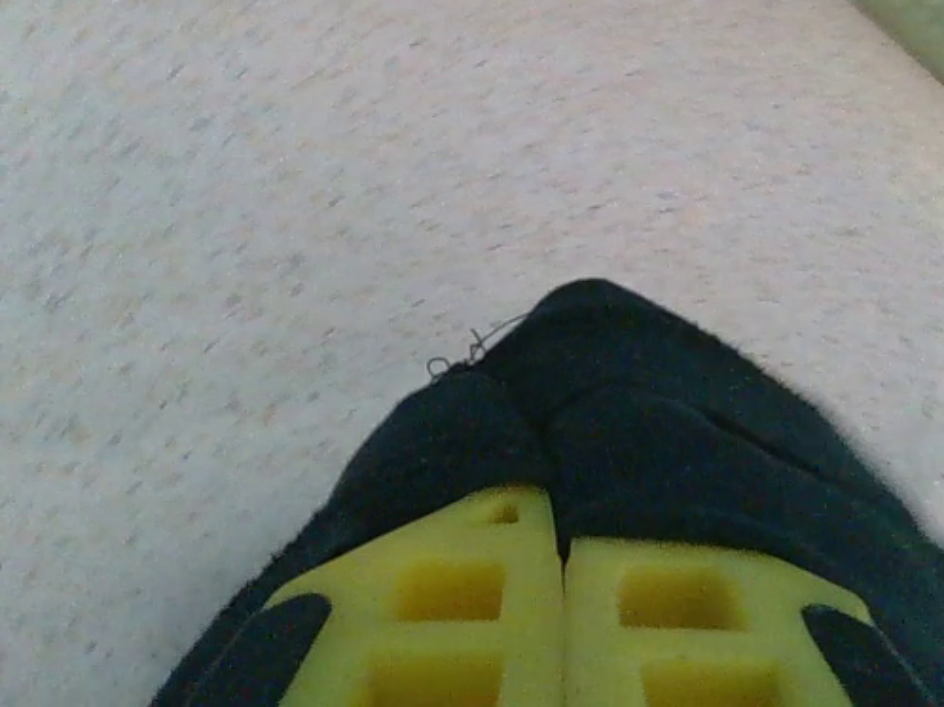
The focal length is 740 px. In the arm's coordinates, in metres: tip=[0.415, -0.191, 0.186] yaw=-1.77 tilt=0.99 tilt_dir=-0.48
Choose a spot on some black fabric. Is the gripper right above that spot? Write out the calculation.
Black fabric: pixel (649, 406)
Spot straight below the gripper: (359, 574)
Offset right in the image ≈ 0.007 m
Offset up in the image ≈ 0.013 m
Image right, in the arm's axes = (cos(yaw), sin(yaw)) = (cos(-1.77), sin(-1.77)) = (-0.198, -0.980)
Image up, in the arm's axes = (-sin(yaw), cos(yaw)) = (0.980, -0.198)
Move = offset right × image right + offset up × image up = 0.007 × (-0.198, -0.980) + 0.013 × (0.980, -0.198) = (0.011, -0.009) m
New position = tip + move = (0.415, -0.191) + (0.011, -0.009) = (0.426, -0.200) m
Length of the move = √(0.011² + (-0.009)²) = 0.014 m
Lined up (within 0.02 m)? 0.014 < 0.02, so yes
